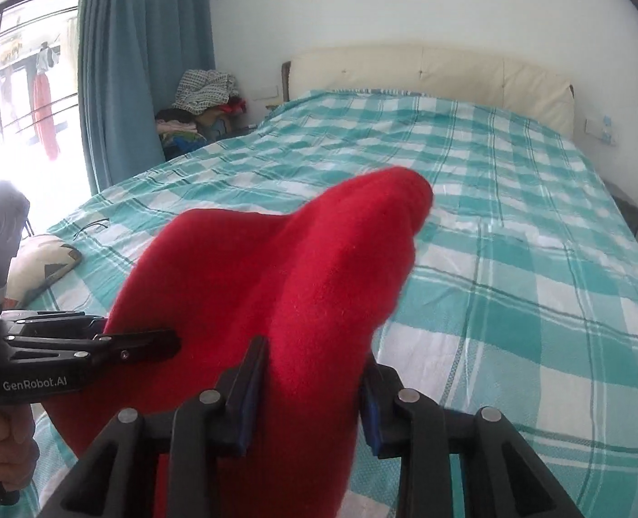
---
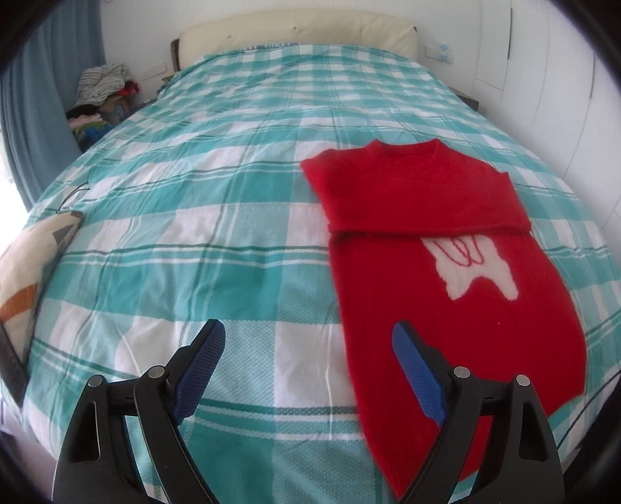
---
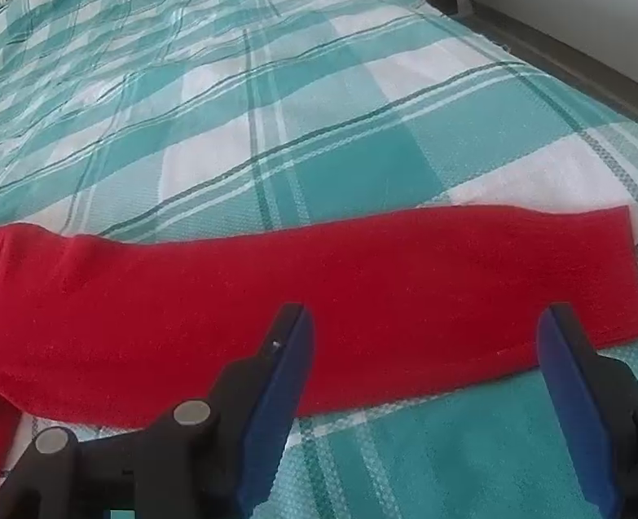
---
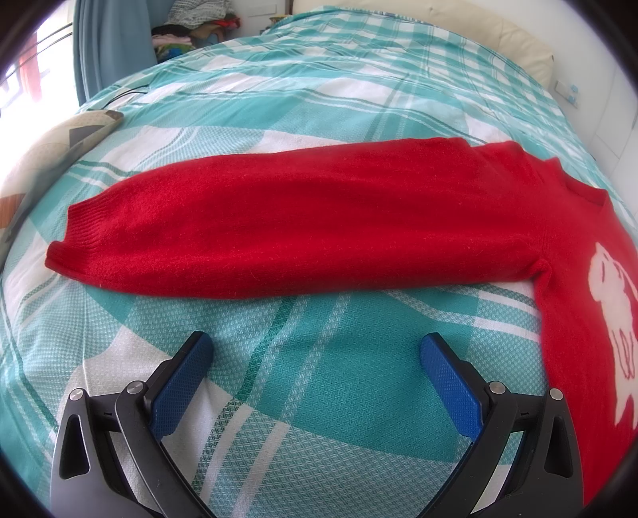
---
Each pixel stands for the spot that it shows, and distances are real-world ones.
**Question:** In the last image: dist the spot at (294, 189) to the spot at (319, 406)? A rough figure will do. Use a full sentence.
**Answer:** Taking depth into account, the spot at (294, 189) and the spot at (319, 406) are 4 inches apart.

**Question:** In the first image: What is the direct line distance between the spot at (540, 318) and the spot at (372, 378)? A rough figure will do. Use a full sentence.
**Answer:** The Euclidean distance from the spot at (540, 318) to the spot at (372, 378) measures 12 inches.

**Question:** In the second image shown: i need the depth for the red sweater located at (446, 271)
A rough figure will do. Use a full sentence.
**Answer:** The red sweater located at (446, 271) has a depth from the camera of 9 inches.

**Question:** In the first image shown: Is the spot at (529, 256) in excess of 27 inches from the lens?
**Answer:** No

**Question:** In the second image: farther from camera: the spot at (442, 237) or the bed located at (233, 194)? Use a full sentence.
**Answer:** Checking the spot at (442, 237) against the bed located at (233, 194), the farther from the camera turns out to be the bed located at (233, 194).

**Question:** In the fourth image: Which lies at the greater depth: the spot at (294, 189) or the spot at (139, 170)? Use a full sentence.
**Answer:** Between the spot at (294, 189) and the spot at (139, 170), the greater distance from the camera belongs to the spot at (139, 170).

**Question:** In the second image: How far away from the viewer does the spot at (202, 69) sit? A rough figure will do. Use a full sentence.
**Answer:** Relative to the camera, the spot at (202, 69) sits at a depth of 40 inches.

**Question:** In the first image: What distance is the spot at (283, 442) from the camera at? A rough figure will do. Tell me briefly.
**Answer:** The spot at (283, 442) is at a depth of 3 inches.

